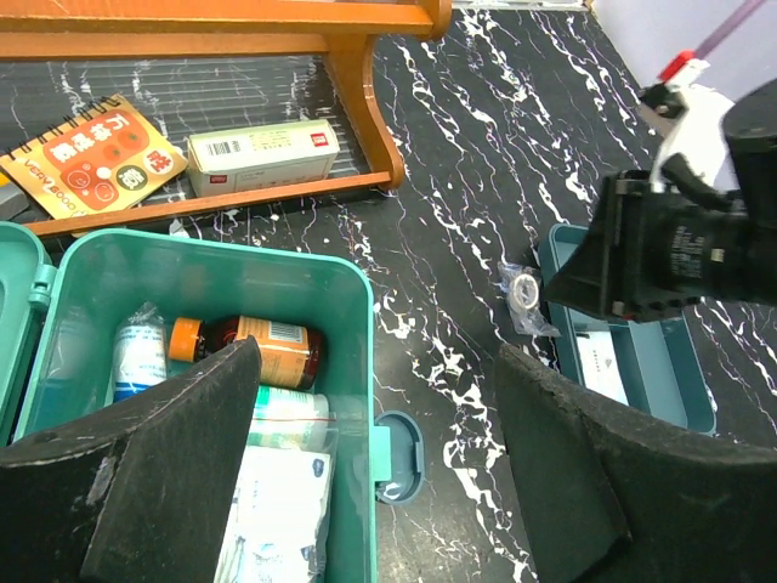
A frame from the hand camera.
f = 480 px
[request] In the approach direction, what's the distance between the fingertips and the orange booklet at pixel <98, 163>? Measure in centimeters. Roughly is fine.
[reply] 23 cm
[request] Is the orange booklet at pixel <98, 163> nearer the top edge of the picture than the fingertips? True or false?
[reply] true
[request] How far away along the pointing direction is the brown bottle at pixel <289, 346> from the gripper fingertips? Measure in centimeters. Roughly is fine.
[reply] 9 cm
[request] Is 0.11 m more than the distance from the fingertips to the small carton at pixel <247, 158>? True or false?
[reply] false
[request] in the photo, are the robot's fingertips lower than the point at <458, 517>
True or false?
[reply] false
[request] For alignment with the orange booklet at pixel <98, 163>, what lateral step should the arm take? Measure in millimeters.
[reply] 215 mm to the left
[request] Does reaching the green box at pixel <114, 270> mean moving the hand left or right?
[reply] left
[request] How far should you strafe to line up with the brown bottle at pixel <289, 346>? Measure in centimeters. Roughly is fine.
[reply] 6 cm to the left
